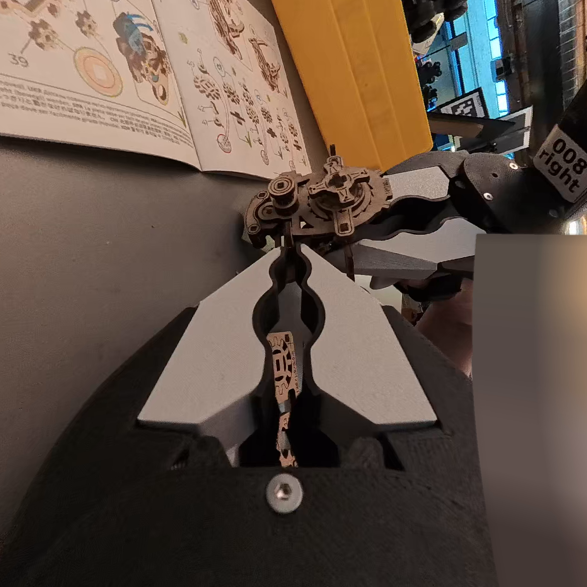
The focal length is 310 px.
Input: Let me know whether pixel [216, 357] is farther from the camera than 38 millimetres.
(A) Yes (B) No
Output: A
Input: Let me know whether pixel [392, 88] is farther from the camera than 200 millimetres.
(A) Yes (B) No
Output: A
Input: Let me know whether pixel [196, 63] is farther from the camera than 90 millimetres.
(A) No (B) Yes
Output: B
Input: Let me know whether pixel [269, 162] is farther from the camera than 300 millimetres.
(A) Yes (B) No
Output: B
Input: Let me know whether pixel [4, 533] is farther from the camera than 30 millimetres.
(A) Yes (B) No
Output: A
